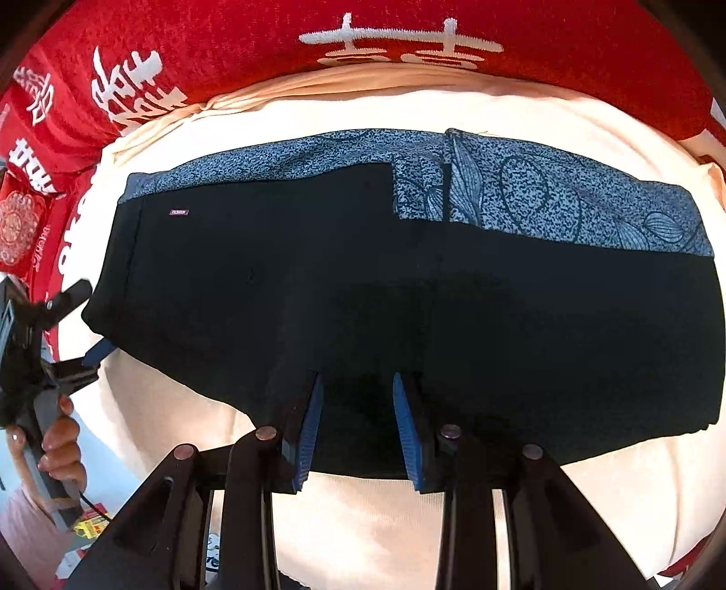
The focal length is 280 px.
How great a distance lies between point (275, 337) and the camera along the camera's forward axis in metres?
0.16

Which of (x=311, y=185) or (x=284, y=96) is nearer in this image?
(x=311, y=185)

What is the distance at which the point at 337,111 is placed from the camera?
205mm

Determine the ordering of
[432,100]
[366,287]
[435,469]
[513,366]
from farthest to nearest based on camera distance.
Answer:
1. [432,100]
2. [366,287]
3. [513,366]
4. [435,469]

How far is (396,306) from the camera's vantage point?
14.0 centimetres

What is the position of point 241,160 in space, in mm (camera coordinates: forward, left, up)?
(183, 90, 116)

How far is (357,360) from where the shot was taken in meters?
0.14

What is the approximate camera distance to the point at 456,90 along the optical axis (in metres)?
0.17

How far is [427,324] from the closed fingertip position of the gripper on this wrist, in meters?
0.04

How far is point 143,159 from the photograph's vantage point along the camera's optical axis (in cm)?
27.4

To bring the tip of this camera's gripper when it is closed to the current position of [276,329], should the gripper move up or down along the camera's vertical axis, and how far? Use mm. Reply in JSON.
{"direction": "up", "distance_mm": 24}

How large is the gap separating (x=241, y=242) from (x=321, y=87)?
0.17 metres

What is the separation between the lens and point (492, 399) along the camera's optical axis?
119 mm

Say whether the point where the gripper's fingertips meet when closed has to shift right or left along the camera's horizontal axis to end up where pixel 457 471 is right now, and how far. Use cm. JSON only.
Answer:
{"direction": "right", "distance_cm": 2.5}

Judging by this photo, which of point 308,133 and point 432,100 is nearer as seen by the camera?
point 432,100

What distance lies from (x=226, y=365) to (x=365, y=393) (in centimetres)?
9.8

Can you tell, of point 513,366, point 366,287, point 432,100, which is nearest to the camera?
point 513,366

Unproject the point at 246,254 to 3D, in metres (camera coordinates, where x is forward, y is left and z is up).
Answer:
(0.176, 0.075, 0.037)

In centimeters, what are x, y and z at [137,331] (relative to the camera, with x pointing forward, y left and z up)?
(19.5, 19.9, -2.0)

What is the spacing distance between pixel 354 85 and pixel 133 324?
11.65 inches

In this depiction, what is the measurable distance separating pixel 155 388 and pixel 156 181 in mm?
201

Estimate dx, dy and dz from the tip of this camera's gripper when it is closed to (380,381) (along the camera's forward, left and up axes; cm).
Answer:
(0.3, -1.1, 0.1)

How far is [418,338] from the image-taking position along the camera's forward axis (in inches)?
5.30

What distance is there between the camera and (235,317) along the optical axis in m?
0.17

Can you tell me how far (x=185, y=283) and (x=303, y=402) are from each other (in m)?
0.15

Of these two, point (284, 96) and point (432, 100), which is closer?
point (432, 100)

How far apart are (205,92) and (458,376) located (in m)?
0.36
